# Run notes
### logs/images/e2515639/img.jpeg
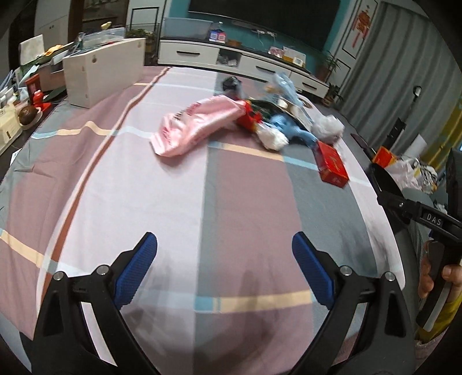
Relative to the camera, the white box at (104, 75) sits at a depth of 23.9 centimetres.
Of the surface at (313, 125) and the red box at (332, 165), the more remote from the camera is the surface at (313, 125).
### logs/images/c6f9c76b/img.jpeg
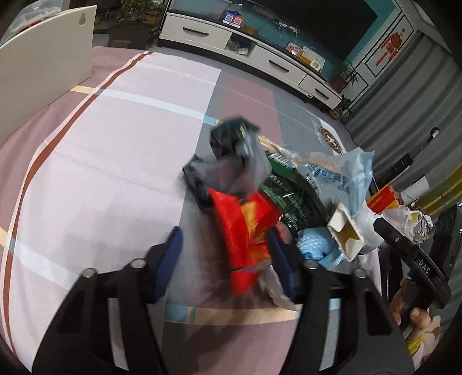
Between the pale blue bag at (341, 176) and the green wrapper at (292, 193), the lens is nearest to the pale blue bag.
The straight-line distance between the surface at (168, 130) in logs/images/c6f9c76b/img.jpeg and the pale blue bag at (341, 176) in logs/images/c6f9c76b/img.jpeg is 17.2 centimetres.
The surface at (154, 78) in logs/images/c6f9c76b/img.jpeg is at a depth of 21.7 centimetres.
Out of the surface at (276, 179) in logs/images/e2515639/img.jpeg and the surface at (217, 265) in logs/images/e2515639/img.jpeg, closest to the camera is the surface at (217, 265) in logs/images/e2515639/img.jpeg.
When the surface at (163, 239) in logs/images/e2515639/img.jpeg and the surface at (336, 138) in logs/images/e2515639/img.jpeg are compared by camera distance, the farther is the surface at (336, 138) in logs/images/e2515639/img.jpeg.
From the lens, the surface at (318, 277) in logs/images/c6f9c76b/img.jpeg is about 6.2 centimetres away.
